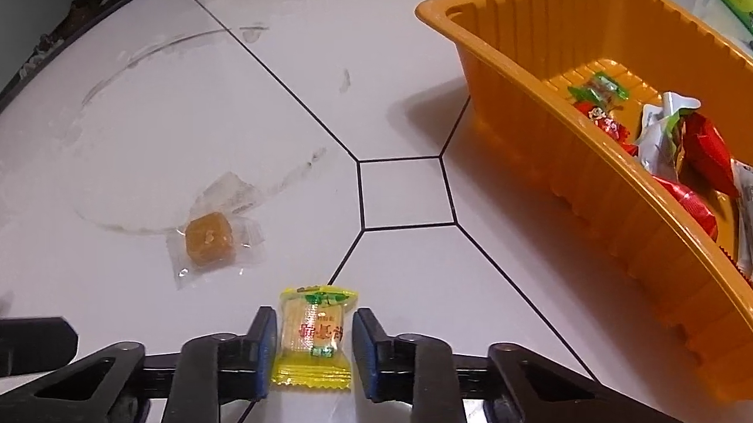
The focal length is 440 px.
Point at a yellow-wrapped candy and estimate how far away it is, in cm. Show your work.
Position in the image: (312, 359)
Endpoints: (311, 388), (318, 285)
Span in the image = sqrt((318 - 311)**2 + (388 - 285)**2) = 103 px
Physical span ~ 4.1 cm
Depth = focal length * physical span / span in the image = 440 * 4.1 / 103 = 17.5 cm
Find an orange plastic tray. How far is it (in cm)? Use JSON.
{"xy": [530, 38], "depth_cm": 23.5}
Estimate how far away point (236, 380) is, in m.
0.089
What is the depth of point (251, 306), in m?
0.190
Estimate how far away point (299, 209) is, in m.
0.220
